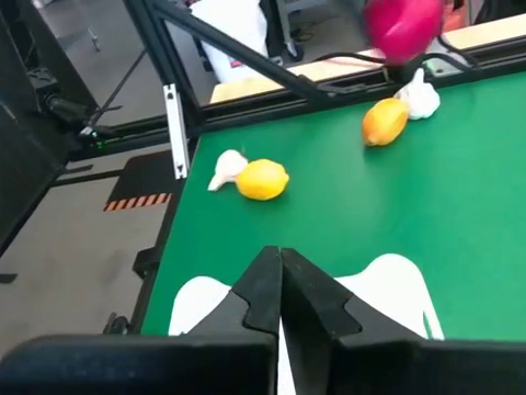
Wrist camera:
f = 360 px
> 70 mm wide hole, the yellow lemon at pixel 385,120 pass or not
Yes.
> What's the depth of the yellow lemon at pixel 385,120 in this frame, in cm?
46.0
